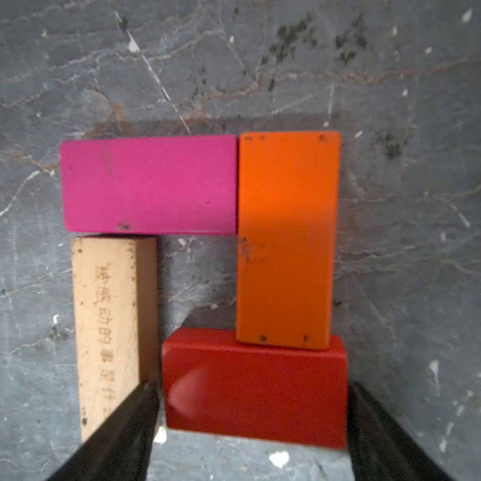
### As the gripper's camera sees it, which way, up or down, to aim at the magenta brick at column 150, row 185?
up

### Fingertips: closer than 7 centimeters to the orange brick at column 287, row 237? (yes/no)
yes

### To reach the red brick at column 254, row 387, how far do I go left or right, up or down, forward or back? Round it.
left 0 centimeters, up 1 centimeter, back 0 centimeters

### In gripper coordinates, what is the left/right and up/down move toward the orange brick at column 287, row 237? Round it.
right 1 centimeter, up 5 centimeters

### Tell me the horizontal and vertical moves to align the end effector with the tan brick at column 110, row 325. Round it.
left 5 centimeters, up 2 centimeters

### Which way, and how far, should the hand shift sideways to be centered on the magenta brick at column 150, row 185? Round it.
left 3 centimeters

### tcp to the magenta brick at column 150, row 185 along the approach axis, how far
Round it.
around 2 centimeters

